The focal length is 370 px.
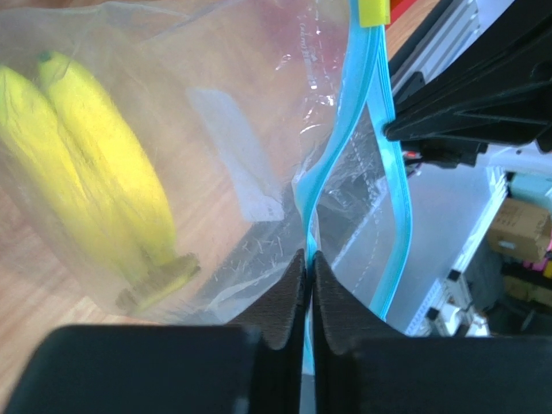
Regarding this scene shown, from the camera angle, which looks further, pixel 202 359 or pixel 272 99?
pixel 272 99

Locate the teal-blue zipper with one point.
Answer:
(374, 95)

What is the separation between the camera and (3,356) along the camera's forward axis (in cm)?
30.9

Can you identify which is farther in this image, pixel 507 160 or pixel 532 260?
pixel 532 260

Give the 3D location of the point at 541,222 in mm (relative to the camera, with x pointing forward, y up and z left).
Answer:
(2942, -133, -2246)

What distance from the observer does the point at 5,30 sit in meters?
0.263

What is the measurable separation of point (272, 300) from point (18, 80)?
0.742ft

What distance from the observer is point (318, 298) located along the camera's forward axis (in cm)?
9.5

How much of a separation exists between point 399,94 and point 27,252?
49.6 centimetres

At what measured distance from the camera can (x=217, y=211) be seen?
1.318 feet

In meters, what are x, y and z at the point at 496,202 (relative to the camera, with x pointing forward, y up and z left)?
(0.946, 0.012, -0.591)

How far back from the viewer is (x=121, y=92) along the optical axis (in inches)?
12.16

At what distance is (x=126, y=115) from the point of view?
0.314 meters

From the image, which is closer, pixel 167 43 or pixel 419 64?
pixel 167 43

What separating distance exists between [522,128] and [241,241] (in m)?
0.302

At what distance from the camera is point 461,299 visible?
89.3cm

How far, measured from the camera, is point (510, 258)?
353.8 cm

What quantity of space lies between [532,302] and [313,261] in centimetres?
456.7
